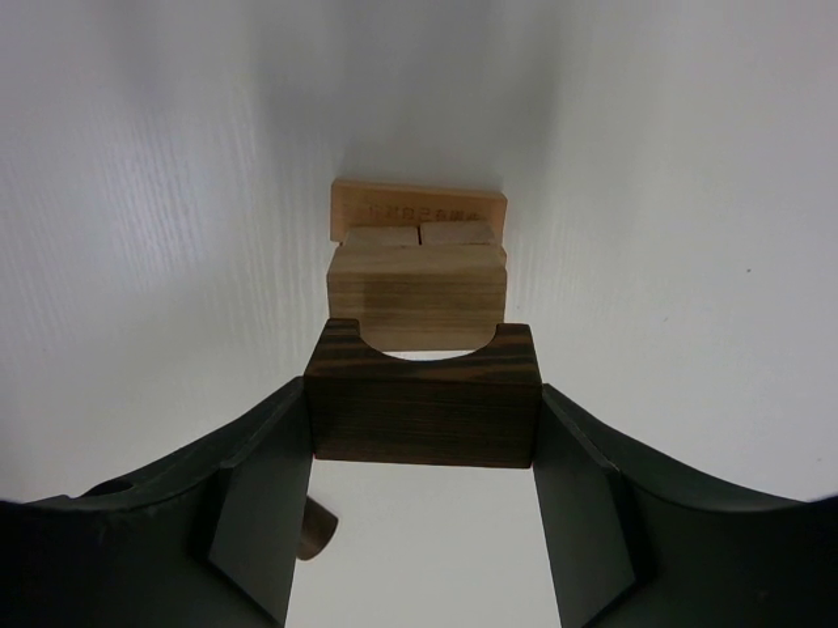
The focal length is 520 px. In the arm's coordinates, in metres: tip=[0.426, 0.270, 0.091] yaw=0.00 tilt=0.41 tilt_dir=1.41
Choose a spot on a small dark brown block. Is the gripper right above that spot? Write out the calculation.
Small dark brown block: at (464, 411)
Going straight down, the gripper lands at: (418, 395)
Gap right in the image ≈ 0.011 m
Gap up in the image ≈ 0.005 m (measured parallel to the ground, though from here the point appears below the landing spot)
Image right, in the arm's axes = (cos(yaw), sin(yaw)) = (cos(0.00), sin(0.00)) = (1.000, 0.000)
Image up, in the arm's axes = (-sin(yaw), cos(yaw)) = (0.000, 1.000)
Move = gap right · image right + gap up · image up = 0.011 · (1.000, 0.000) + 0.005 · (0.000, 1.000) = (0.011, 0.005) m
New position = tip + move = (0.426, 0.270) + (0.011, 0.005) = (0.437, 0.275) m
Distance to move = √(0.011² + 0.005²) = 0.012 m
Lined up (within 0.02 m)? 0.012 < 0.02, so yes
